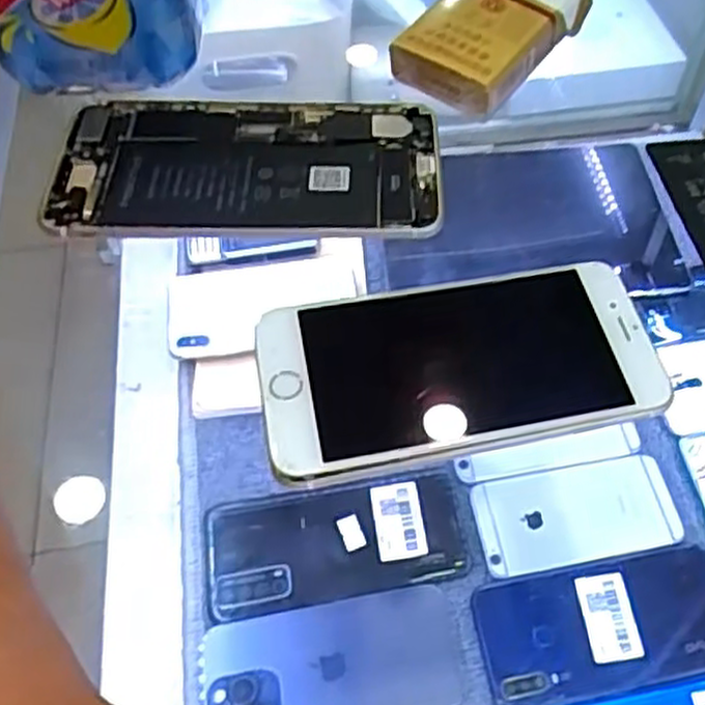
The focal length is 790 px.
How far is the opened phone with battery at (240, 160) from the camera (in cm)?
33.2
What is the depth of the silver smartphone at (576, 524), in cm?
53.5
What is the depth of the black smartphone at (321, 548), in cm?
51.4
